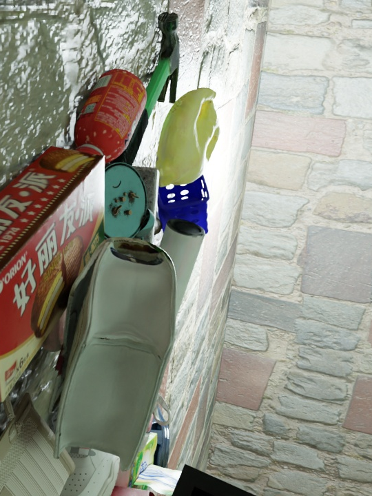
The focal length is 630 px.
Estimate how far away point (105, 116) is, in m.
0.649
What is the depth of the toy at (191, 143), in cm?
96.1
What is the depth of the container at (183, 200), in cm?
107.9
